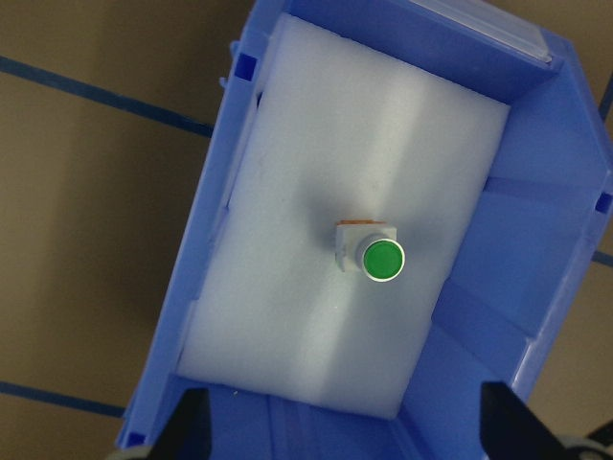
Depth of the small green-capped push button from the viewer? 33.0 cm or so.
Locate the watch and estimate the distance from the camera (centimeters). I can't see the watch here.
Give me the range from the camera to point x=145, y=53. It's roughly 35.2 cm from the lens.
